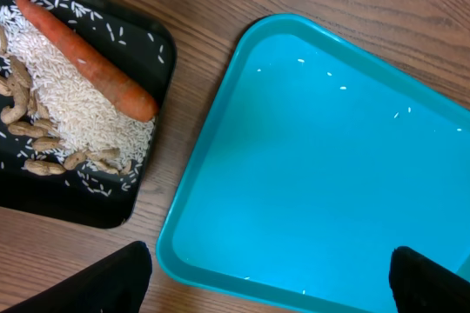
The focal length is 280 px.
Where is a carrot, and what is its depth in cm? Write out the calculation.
Position in the image: (128, 96)
Edges: (76, 68), (93, 48)
Apparent span = √((93 − 76)² + (68 − 48)²) = 26 px
Physical span ≈ 2.1 cm
Distance from the camera = focal length × physical span ÷ apparent span = 280 × 2.1 ÷ 26 = 22.6 cm
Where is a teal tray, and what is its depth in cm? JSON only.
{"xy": [346, 168], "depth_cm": 31.7}
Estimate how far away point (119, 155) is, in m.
0.27
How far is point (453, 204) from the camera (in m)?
0.36
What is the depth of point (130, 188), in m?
0.28
